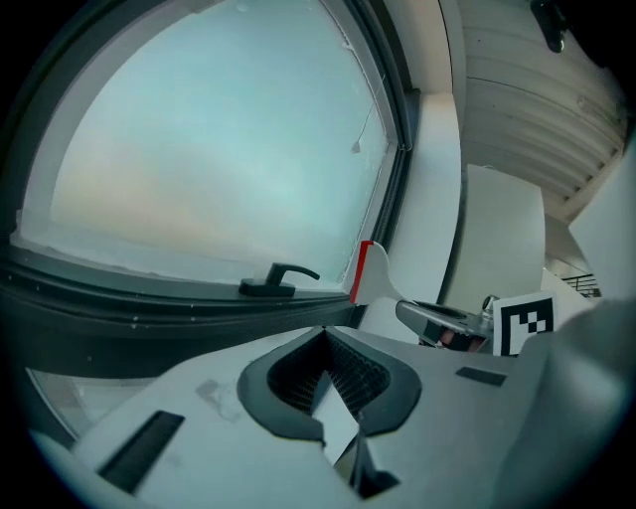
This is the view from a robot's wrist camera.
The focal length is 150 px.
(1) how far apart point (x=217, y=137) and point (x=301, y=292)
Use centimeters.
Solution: 33.2 cm.
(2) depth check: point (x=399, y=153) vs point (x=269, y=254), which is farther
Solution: Point (x=399, y=153).
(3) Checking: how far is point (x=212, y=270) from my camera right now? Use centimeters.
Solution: 19.7 cm.
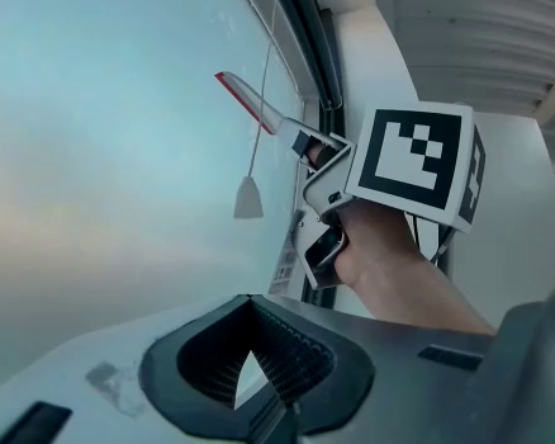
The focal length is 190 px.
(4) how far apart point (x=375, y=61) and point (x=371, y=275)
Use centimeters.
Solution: 81.5 cm.
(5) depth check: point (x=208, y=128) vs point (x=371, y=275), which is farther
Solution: Point (x=208, y=128).
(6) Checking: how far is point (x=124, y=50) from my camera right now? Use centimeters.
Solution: 8.9 cm.
